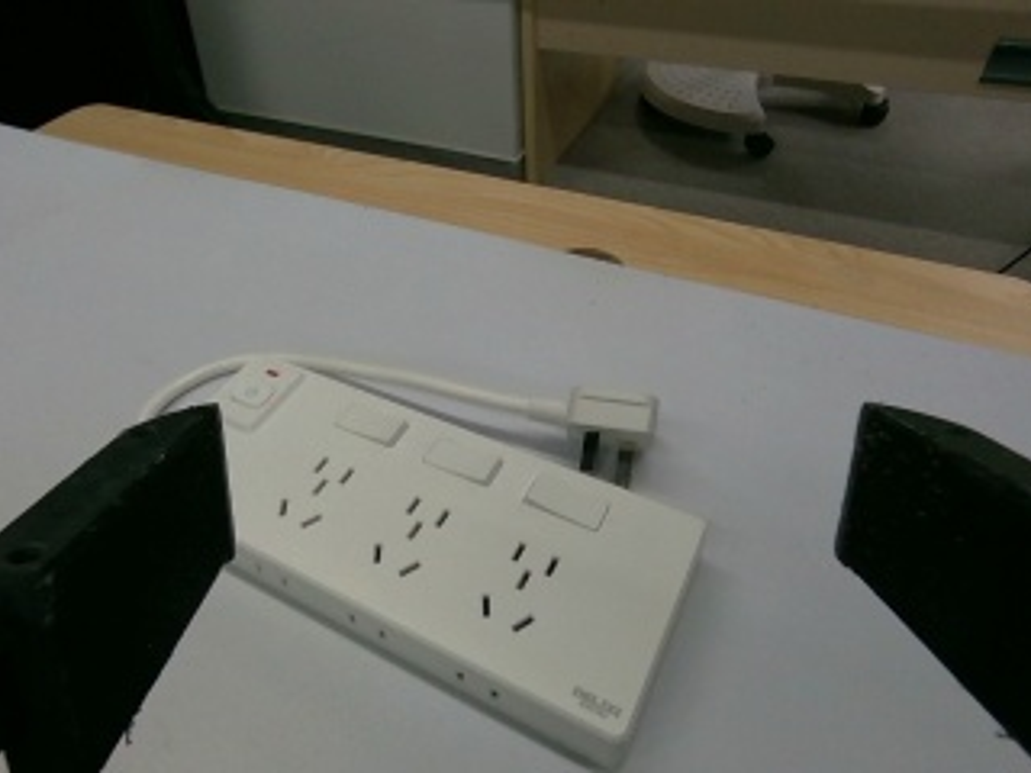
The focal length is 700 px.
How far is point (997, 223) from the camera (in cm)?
146.8
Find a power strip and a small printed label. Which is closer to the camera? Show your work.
Power strip: at (497, 568), depth ~ 24.1 cm
Small printed label: at (597, 703), depth ~ 20.8 cm
Comparison: 20.8 < 24.1
Closer: small printed label
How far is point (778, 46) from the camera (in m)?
1.237
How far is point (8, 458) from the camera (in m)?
0.326
